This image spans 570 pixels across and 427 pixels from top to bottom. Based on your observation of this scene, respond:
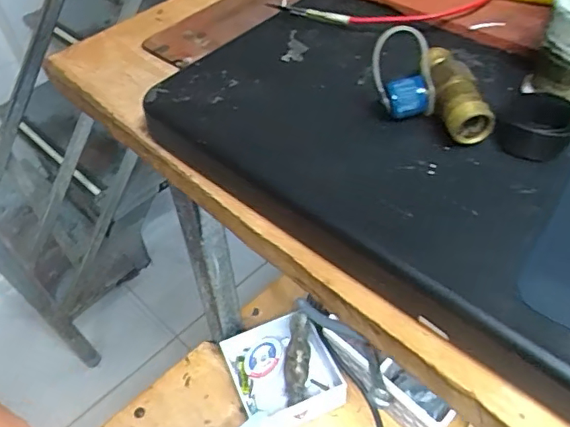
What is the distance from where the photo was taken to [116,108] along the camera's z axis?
10.88 inches

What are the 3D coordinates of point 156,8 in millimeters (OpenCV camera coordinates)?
(-83, -132, 343)

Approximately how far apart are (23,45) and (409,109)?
1624 mm

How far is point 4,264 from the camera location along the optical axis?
104.6 centimetres

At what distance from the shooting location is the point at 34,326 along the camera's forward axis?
157.0 cm

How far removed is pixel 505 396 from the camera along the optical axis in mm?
166

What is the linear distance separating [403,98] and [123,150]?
1191mm

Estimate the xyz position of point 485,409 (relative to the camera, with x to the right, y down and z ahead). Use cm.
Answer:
(6.2, 6.1, 16.5)

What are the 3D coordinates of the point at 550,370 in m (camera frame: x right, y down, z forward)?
(0.076, 0.045, 0.152)

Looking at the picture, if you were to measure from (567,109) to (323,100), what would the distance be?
97 millimetres

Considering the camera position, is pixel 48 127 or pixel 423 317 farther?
pixel 48 127

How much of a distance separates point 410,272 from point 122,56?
0.220m

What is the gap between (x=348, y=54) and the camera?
255 millimetres

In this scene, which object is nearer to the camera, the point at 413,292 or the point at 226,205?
the point at 413,292

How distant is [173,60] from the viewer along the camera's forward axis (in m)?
0.304

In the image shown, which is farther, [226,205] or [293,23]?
[293,23]

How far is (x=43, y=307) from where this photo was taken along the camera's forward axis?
115.9 centimetres

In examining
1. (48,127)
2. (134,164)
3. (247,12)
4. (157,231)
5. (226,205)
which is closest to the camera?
(226,205)

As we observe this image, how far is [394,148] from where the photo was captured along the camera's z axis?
212mm

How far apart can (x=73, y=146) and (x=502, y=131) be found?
3.228 feet

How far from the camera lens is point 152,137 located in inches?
10.17

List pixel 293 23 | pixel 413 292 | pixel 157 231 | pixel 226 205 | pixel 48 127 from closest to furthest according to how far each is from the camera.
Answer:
pixel 413 292
pixel 226 205
pixel 293 23
pixel 48 127
pixel 157 231

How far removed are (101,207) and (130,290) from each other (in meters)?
0.402
